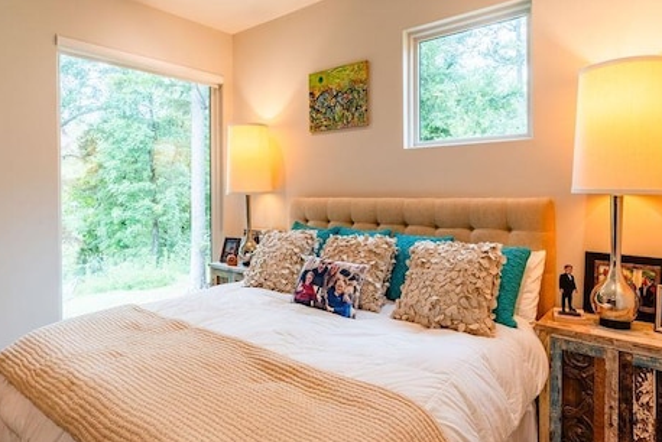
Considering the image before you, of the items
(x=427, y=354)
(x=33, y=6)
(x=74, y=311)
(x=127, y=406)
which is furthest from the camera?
(x=74, y=311)

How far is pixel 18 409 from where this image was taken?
134cm

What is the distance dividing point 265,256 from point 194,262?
1.30 metres

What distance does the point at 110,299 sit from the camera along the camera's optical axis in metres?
3.14

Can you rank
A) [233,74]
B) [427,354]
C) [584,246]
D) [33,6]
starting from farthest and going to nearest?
[233,74]
[33,6]
[584,246]
[427,354]

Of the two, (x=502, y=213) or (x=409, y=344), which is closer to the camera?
(x=409, y=344)

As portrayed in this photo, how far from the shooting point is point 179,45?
10.7ft

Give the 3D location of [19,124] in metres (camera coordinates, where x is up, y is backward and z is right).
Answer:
(0.61, -2.51, -1.96)

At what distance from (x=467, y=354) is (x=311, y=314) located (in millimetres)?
771

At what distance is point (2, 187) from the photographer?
247cm

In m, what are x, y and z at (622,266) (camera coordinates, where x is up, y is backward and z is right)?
(-0.21, -1.93, 1.36)

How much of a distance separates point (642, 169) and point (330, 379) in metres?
1.40

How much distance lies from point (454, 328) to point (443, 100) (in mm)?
1481

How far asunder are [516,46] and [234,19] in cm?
227

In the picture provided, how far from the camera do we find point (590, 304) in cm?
200

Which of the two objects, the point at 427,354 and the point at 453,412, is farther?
the point at 427,354

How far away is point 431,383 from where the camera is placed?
4.27 ft

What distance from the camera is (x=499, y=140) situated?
2.26m

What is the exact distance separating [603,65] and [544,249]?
35.1 inches

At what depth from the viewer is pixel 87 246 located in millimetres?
2946

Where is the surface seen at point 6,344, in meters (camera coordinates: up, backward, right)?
(-0.75, -2.55, -1.99)

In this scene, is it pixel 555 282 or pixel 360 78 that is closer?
pixel 555 282

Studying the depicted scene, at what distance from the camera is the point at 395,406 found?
44.1 inches
